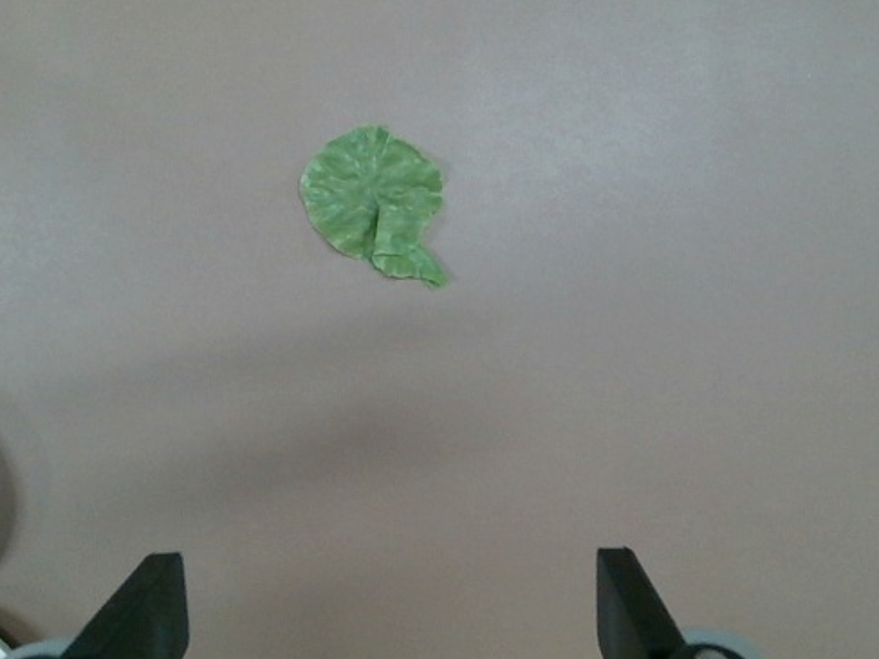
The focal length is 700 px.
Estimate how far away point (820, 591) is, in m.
0.611
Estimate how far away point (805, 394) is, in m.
0.590
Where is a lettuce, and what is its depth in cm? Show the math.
Location: (376, 201)
Edges: (355, 258), (422, 153)
Size in the image = sqrt((422 - 355)^2 + (258 - 153)^2) = 125 px
Actual size: about 10.3 cm
Depth = focal length * actual size / size in the image = 700 * 10.3 / 125 = 57.7 cm
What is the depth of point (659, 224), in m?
0.577
